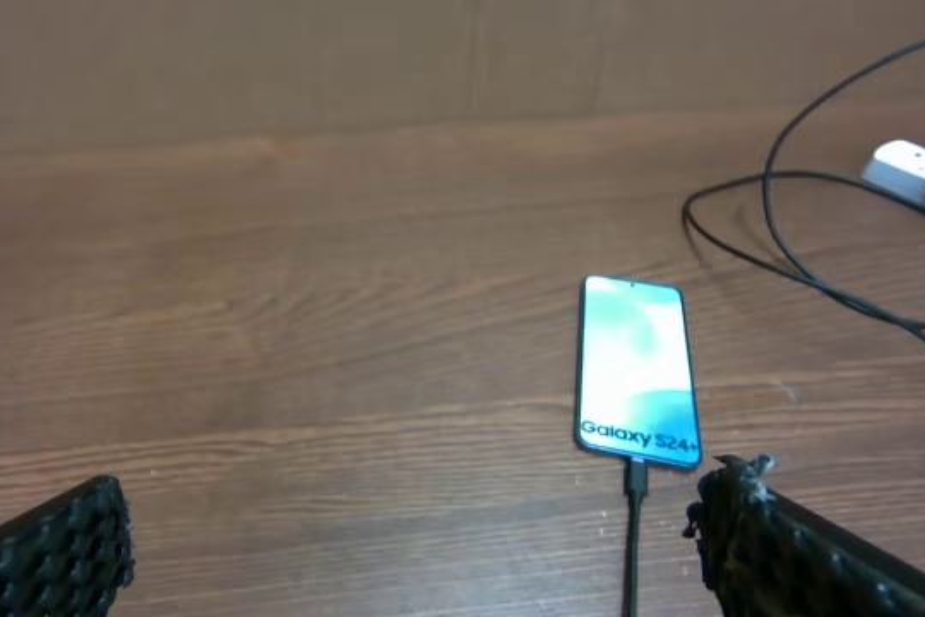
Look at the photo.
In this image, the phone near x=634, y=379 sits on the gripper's right.
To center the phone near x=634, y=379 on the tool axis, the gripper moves 0.16 m to the right and 0.14 m down.
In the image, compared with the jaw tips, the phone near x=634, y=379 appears higher.
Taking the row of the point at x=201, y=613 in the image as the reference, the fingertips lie above it.
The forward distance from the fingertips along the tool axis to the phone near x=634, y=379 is 0.25 m.
